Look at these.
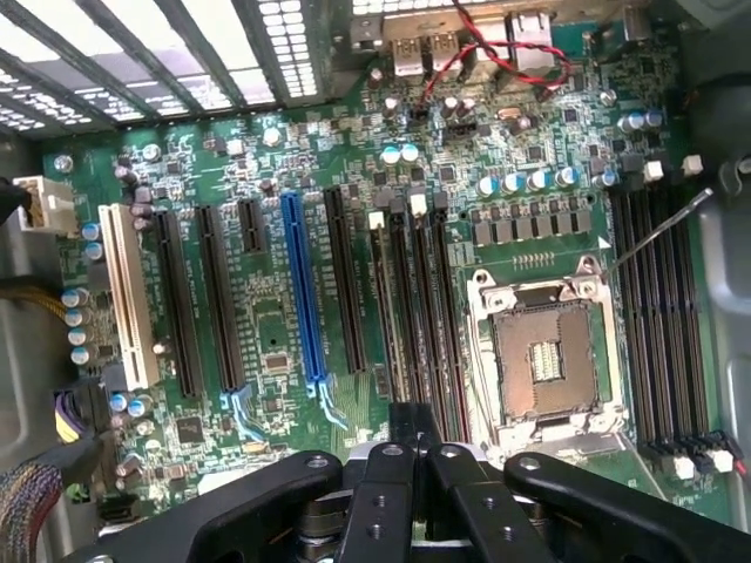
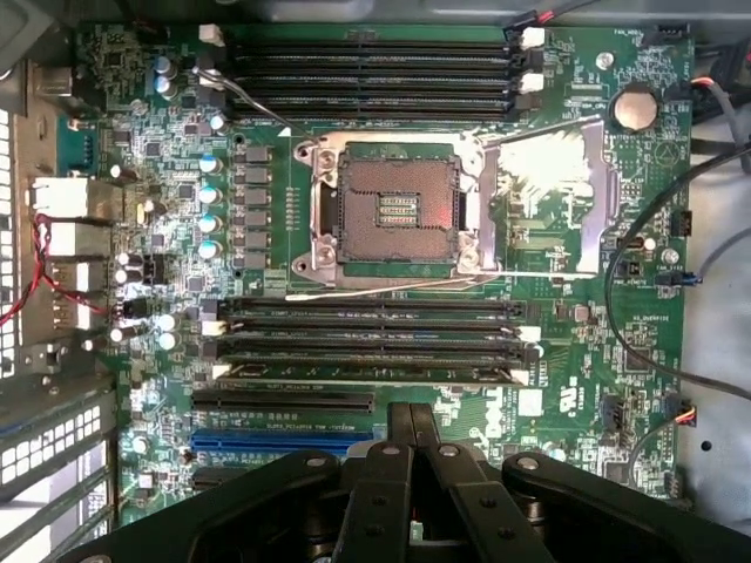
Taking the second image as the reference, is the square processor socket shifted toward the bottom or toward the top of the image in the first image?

toward the bottom

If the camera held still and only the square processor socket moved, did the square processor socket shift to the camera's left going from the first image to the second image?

yes

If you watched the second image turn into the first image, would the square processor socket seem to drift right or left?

right

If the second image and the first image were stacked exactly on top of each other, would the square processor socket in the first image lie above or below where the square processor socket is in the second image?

below

